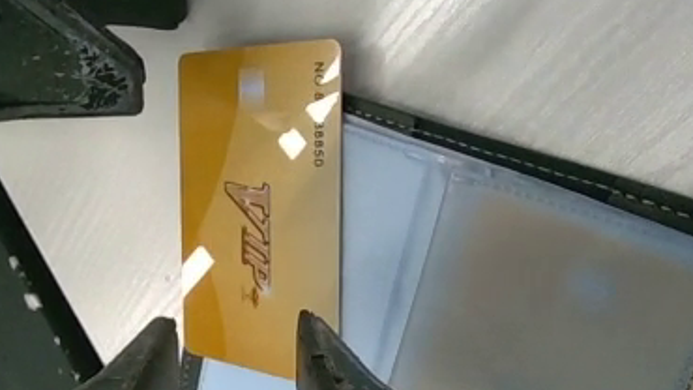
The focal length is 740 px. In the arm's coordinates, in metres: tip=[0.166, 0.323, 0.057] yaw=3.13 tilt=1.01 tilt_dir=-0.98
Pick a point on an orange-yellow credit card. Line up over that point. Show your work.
Orange-yellow credit card: at (257, 227)
Where the gripper would land: (345, 305)
Error right in the picture: about -0.027 m
Error up in the picture: about 0.017 m
Picture right, in the arm's axes = (cos(yaw), sin(yaw)) = (cos(3.13), sin(3.13)) = (-1.000, 0.012)
Picture up, in the arm's axes = (-sin(yaw), cos(yaw)) = (-0.012, -1.000)
Move = error right * picture right + error up * picture up = -0.027 * (-1.000, 0.012) + 0.017 * (-0.012, -1.000) = (0.027, -0.017) m
New position = tip + move = (0.166, 0.323) + (0.027, -0.017) = (0.193, 0.306) m
Length of the move = sqrt(0.027^2 + (-0.017)^2) = 0.032 m
Lined up before moving (within 0.02 m)? 0.032 >= 0.02, so no
